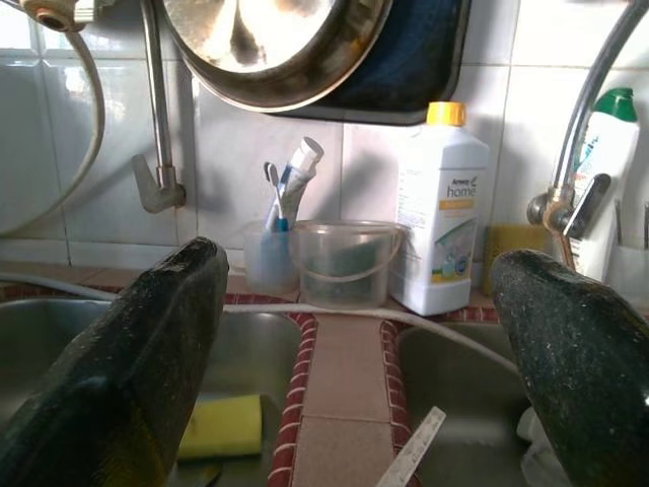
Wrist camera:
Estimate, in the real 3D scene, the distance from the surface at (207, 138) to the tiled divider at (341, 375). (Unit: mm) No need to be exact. I'd say 336 mm.
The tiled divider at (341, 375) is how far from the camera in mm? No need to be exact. I'd say 335 mm.
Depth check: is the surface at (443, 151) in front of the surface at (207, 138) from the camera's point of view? Yes
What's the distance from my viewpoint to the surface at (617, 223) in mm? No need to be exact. Around 437 mm.
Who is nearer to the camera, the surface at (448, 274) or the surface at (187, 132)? The nearer one is the surface at (448, 274).
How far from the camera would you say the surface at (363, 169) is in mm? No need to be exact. Approximately 508 mm.
